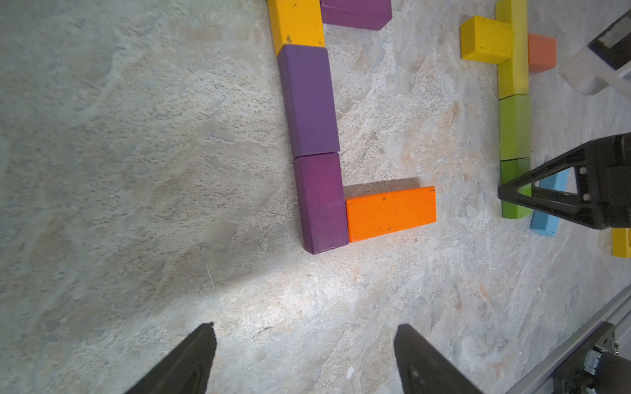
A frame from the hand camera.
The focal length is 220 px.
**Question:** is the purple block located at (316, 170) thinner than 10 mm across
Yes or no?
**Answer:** no

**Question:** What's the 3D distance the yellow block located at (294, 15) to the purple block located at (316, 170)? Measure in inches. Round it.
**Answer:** 3 in

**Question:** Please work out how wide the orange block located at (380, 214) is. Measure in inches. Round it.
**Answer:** 1 in

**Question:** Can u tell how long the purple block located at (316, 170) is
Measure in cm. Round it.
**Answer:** 6 cm

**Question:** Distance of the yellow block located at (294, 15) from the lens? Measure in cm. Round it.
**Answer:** 13 cm

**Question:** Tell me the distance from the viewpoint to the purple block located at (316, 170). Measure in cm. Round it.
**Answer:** 14 cm

